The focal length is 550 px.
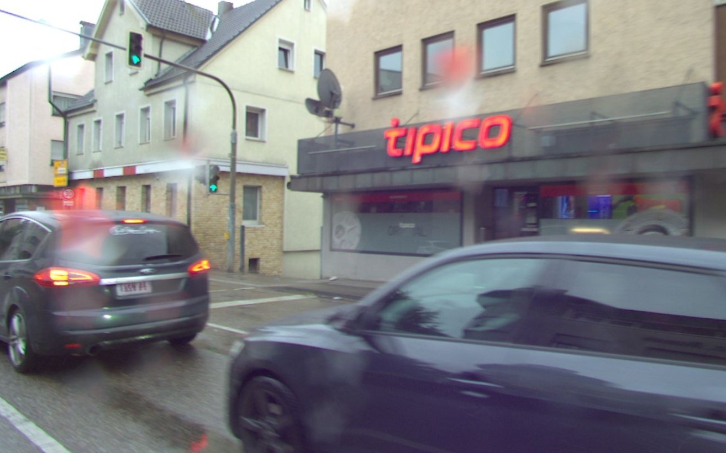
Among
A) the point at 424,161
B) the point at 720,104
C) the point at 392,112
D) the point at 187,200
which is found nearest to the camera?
the point at 720,104

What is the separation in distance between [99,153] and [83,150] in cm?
112

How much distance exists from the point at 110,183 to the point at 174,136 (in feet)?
17.7

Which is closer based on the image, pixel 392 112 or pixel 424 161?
pixel 424 161

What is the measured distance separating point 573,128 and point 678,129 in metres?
2.01

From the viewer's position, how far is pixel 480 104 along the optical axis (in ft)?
36.8

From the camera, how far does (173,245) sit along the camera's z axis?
19.5ft

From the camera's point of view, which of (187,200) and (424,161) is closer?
(424,161)

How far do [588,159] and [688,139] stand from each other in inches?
57.3

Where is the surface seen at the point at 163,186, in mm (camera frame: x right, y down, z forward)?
(-7342, -1452, 20796)

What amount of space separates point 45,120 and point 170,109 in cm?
1525

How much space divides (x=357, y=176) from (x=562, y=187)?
443 cm

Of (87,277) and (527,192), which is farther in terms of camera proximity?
(527,192)

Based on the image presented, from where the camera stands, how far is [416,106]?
12482 millimetres

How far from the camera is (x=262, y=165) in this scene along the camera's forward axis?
20852 millimetres

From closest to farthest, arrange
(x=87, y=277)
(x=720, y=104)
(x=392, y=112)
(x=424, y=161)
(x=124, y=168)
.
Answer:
1. (x=87, y=277)
2. (x=720, y=104)
3. (x=424, y=161)
4. (x=392, y=112)
5. (x=124, y=168)

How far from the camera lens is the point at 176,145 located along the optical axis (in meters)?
19.8

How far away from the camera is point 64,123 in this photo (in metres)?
32.3

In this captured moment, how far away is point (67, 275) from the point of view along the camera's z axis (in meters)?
5.30

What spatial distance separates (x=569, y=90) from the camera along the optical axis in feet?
32.5

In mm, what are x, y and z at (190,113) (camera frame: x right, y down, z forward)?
(-5866, -3768, 19127)

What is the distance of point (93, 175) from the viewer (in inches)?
973

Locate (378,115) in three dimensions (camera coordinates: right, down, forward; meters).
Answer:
(0.39, -2.63, 13.34)
